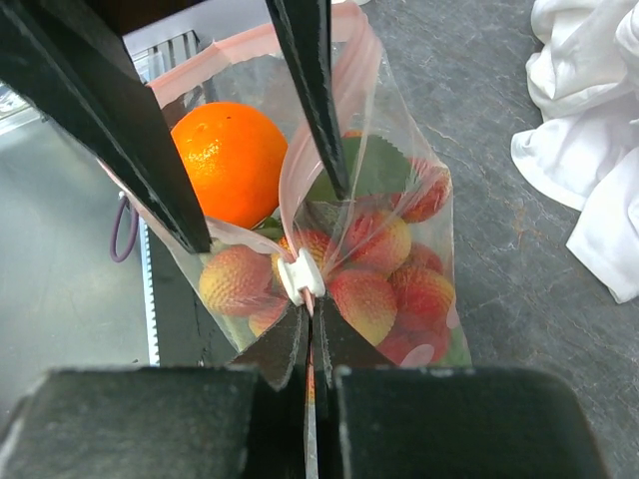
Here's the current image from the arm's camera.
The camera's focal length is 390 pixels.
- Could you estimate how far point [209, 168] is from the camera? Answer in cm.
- 19.5 cm
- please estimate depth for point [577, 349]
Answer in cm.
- 36.2 cm
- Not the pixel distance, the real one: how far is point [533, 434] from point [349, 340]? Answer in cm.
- 6.2 cm
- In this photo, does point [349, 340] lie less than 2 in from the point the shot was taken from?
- No
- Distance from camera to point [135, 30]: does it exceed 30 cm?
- No
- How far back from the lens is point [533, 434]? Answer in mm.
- 31 mm
